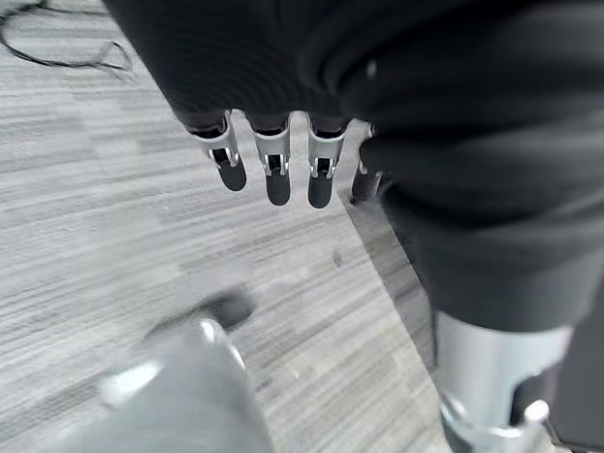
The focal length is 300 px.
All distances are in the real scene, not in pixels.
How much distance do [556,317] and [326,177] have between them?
5.04 inches

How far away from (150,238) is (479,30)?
0.641m

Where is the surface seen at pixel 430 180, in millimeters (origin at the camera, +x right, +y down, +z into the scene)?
(26, -9, 62)

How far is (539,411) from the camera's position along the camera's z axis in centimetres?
7.6

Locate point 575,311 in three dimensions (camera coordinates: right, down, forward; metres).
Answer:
(0.058, 0.018, 0.063)

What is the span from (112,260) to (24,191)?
18.6 cm

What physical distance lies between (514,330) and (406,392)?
82.6 cm

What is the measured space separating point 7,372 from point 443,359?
2.080ft

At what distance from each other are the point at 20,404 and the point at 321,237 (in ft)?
2.064

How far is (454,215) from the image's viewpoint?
61 millimetres

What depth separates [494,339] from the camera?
6.2cm

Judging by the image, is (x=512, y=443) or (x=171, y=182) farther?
(x=171, y=182)

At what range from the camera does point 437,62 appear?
0.172ft

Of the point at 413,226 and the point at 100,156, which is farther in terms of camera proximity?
the point at 100,156

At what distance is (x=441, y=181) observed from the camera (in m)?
0.060

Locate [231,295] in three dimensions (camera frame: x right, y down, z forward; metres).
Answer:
(-0.147, 0.145, 0.626)

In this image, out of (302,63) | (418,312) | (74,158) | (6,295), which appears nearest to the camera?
(302,63)

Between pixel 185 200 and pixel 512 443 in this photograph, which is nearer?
pixel 512 443

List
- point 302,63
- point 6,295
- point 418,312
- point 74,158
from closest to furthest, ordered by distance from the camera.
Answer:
point 302,63, point 6,295, point 74,158, point 418,312

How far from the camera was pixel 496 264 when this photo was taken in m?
0.058

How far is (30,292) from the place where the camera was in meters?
0.494

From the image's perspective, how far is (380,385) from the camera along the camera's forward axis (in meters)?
0.717

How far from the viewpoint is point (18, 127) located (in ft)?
1.880
